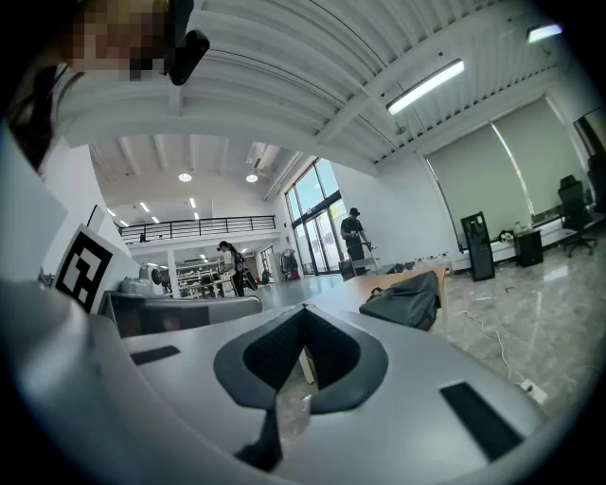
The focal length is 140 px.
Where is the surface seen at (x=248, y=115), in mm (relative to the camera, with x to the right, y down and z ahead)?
(-731, -1588, 1447)

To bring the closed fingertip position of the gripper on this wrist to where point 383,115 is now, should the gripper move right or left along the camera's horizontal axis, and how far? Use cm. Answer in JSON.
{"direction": "right", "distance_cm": 133.1}

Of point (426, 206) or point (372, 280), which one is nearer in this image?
point (372, 280)

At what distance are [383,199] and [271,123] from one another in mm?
3091

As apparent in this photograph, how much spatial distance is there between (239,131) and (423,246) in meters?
3.98

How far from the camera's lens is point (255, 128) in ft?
4.91

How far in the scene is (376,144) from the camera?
8.430 ft

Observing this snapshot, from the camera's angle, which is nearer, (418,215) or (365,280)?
(365,280)

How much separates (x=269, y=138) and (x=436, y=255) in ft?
12.47

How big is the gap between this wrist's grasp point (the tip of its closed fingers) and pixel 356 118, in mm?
2753

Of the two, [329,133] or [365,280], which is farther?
[329,133]

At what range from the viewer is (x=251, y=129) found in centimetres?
148.9

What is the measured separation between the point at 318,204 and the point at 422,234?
3.94m

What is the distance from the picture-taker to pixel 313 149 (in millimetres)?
2130

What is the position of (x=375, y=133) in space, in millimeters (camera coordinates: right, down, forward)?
(1341, -1989, 2206)

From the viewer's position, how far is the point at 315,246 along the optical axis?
246.69 inches

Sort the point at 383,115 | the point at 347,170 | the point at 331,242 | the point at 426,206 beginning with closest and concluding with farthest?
the point at 383,115 → the point at 426,206 → the point at 347,170 → the point at 331,242

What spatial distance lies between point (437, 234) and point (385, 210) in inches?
53.81

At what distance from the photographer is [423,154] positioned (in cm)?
240.4

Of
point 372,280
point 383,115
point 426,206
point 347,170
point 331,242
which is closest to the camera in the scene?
point 372,280

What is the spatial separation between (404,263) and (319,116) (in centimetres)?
350.2

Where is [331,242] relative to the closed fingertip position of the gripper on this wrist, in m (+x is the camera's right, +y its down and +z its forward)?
(1.053, 0.159, 5.380)

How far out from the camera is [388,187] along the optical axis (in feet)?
10.53

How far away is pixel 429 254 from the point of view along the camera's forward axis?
100.11 inches

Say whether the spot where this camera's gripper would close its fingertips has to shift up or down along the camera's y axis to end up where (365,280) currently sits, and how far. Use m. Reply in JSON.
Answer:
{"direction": "down", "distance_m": 0.409}

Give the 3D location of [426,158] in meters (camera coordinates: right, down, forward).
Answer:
(2.764, -1.794, 2.419)

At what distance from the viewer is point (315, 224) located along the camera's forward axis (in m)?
6.10
